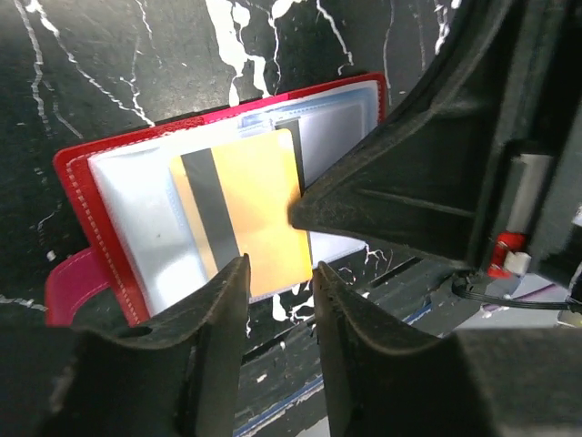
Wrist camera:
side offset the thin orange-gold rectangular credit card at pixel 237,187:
Left: 1.9cm
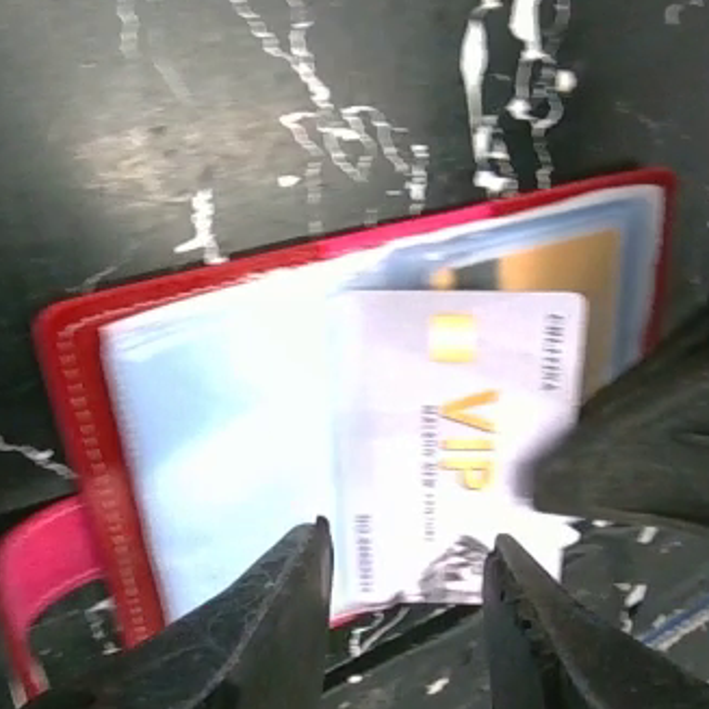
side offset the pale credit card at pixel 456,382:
Right: 1.1cm
